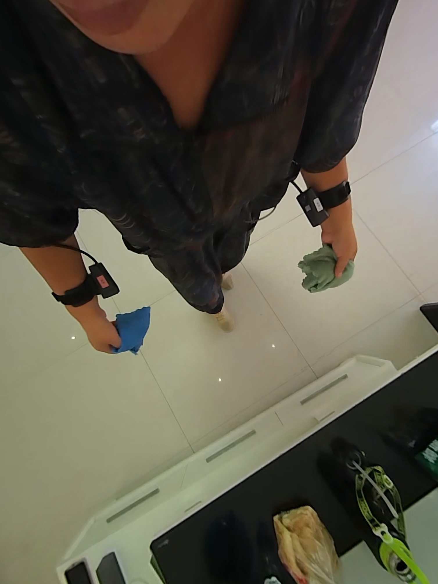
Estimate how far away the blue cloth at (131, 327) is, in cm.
53.5
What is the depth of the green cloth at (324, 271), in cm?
52.7
